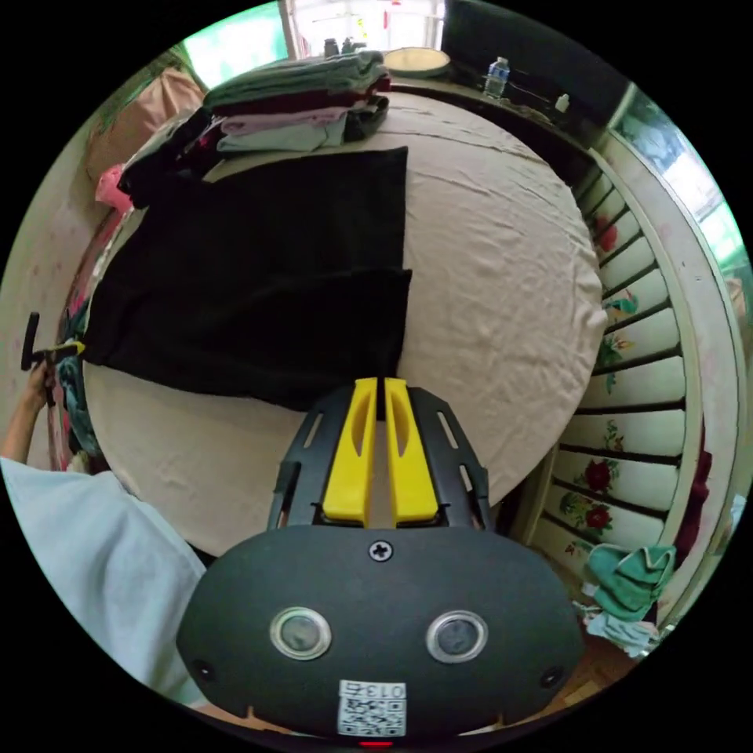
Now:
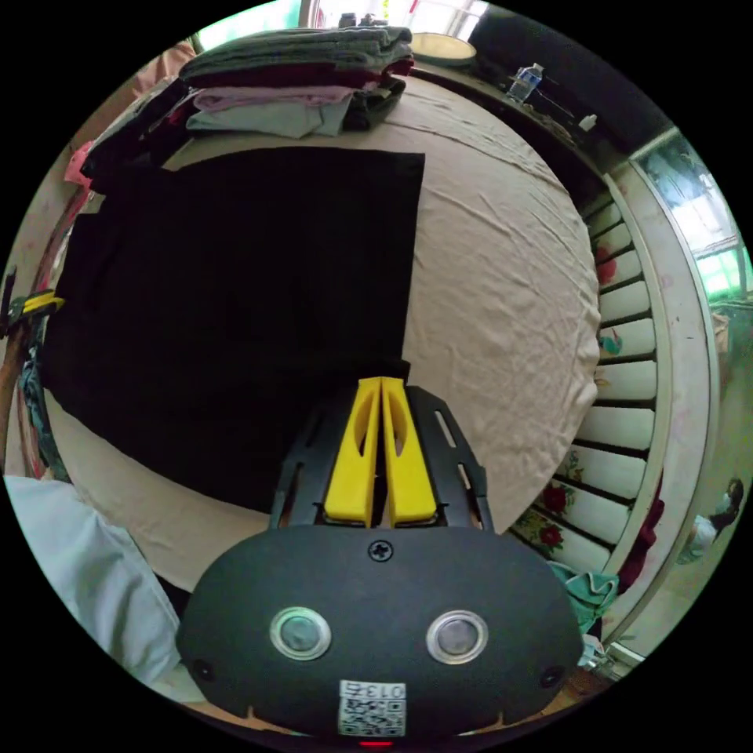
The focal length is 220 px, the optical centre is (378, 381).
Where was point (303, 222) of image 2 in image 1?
[321, 201]
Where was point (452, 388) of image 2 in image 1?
[452, 299]
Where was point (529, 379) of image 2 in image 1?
[528, 296]
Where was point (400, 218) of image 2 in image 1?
[393, 190]
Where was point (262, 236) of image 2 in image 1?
[292, 213]
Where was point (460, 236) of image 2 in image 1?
[444, 198]
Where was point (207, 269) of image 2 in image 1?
[251, 237]
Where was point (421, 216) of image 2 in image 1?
[411, 188]
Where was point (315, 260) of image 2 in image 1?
[332, 221]
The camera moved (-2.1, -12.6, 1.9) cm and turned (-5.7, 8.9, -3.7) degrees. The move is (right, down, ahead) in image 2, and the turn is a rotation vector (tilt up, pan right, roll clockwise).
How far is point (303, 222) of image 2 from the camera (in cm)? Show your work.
Match in image 1: (321, 201)
Lens distortion: too large to triangulate
Depth by eye ≈ 19.9 cm
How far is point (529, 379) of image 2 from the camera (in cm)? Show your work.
Match in image 1: (528, 296)
Lens distortion: too large to triangulate
Depth by eye ≈ 24.5 cm
